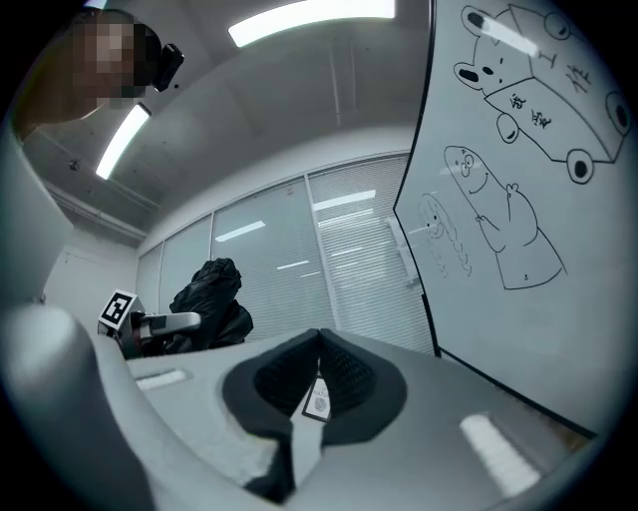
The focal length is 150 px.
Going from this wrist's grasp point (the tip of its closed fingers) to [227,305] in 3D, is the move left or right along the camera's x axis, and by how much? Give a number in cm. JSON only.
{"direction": "left", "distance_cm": 15.8}

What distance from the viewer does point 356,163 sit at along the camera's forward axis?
1.335m

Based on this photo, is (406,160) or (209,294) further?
(406,160)

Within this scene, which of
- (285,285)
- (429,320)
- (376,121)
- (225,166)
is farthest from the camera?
(225,166)

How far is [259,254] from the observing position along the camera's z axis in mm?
1241

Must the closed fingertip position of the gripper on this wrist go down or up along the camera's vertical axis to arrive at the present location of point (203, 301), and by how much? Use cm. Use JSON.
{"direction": "down", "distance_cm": 2.3}

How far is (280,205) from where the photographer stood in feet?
4.439

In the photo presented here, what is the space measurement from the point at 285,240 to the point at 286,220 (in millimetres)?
191

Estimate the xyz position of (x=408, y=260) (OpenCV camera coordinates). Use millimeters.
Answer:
(628, 48, 979)

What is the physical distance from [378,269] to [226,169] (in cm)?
228.6

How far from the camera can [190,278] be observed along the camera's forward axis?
133.8 centimetres

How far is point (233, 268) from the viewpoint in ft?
0.867

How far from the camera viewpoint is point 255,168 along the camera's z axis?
1.609 metres

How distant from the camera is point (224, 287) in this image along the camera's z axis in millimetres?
234

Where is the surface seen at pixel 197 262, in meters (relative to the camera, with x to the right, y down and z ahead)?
(-1.329, 0.095, 1.375)

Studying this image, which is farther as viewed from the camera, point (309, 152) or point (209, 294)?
point (309, 152)

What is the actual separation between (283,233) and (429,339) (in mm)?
1375

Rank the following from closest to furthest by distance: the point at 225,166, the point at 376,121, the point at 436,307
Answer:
1. the point at 436,307
2. the point at 376,121
3. the point at 225,166

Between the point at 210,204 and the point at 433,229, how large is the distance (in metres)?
2.199

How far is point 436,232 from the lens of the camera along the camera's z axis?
53.8cm

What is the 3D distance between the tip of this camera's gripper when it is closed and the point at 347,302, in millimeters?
956

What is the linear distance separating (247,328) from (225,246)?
54.08 inches

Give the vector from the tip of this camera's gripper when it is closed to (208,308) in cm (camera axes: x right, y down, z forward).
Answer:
(-16.8, 3.3, 9.2)

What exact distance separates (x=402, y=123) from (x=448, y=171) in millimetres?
1898

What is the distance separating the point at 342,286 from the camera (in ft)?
3.394

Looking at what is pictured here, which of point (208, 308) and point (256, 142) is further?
point (256, 142)

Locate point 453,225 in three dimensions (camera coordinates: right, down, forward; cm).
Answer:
(46.3, -10.2, 41.7)
